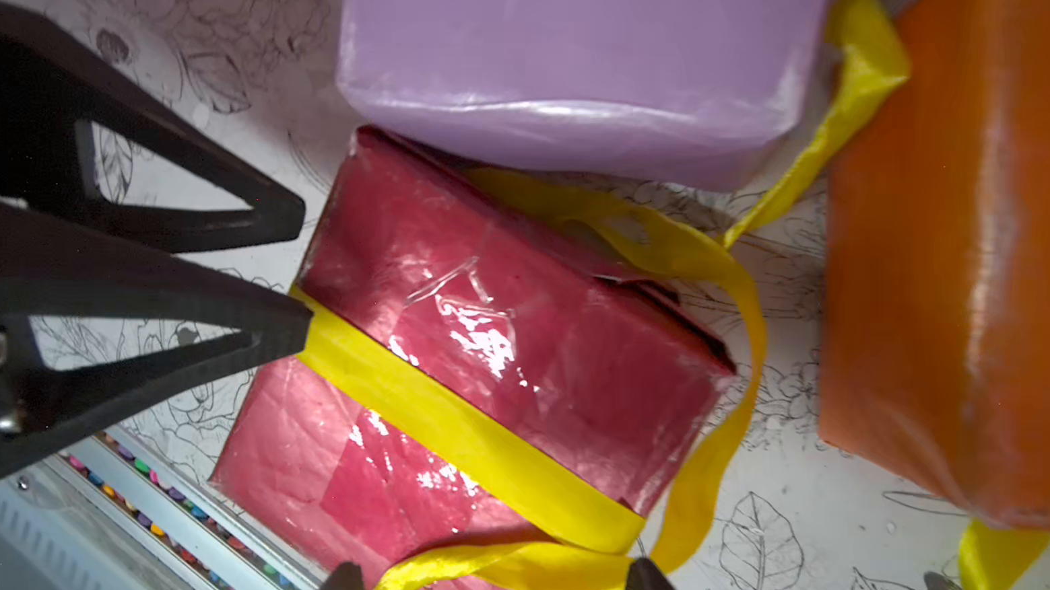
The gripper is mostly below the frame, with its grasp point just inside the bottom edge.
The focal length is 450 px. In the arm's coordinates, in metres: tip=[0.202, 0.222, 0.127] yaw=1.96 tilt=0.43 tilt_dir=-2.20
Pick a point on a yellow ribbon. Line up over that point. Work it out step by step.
Yellow ribbon: pixel (465, 445)
Where the gripper would land: (530, 491)
Error right in the image ≈ -0.021 m
Error up in the image ≈ 0.012 m
Image right, in the arm's axes = (cos(yaw), sin(yaw)) = (cos(1.96), sin(1.96)) = (-0.379, 0.925)
Image up, in the arm's axes = (-sin(yaw), cos(yaw)) = (-0.925, -0.379)
Move = error right · image right + error up · image up = -0.021 · (-0.379, 0.925) + 0.012 · (-0.925, -0.379) = (-0.003, -0.024) m
Target = tip + move = (0.202, 0.222) + (-0.003, -0.024) = (0.199, 0.198) m
Length of the move = √((-0.003)² + (-0.024)²) = 0.024 m
Lined up already (within 0.02 m)? 0.024 ≥ 0.02, so no
